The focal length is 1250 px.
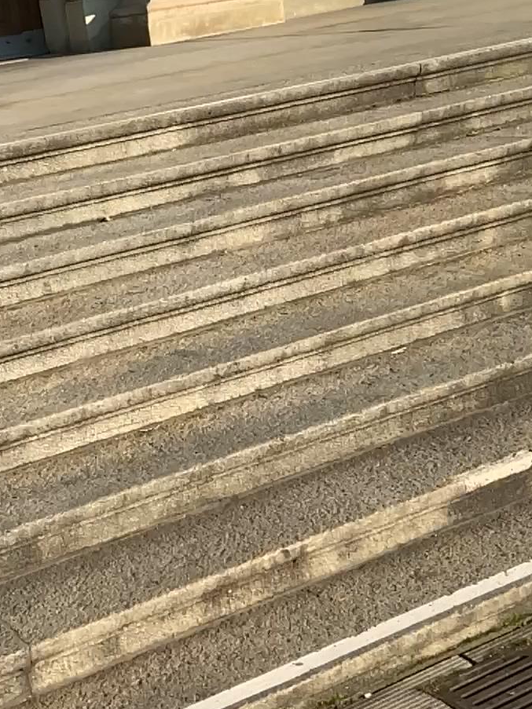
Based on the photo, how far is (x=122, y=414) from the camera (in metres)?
3.41

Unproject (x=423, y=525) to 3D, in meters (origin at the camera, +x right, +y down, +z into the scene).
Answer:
(0.40, 0.43, 3.23)

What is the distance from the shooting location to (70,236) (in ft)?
13.3

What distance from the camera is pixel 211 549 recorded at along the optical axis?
3053 mm

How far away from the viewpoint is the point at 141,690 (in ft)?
8.91

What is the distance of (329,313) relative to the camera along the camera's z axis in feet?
13.0

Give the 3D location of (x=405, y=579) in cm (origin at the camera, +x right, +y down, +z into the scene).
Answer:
(34, 54, 309)

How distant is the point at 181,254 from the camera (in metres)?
4.07

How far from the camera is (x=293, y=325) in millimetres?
3876

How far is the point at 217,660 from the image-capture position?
2818 mm

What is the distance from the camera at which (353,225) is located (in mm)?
4349
